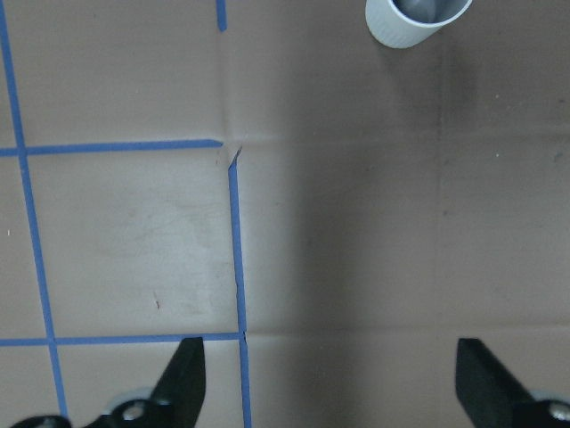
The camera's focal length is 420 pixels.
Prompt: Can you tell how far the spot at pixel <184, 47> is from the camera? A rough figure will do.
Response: 45 centimeters.

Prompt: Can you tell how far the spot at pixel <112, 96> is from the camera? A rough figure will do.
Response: 46 centimeters.

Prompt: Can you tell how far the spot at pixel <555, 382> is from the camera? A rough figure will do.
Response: 53 centimeters.

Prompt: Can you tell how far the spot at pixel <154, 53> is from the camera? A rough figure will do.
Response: 45 centimeters.

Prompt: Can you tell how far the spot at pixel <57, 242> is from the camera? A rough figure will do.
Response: 49 centimeters.

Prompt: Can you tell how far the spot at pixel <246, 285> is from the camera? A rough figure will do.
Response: 50 centimeters.

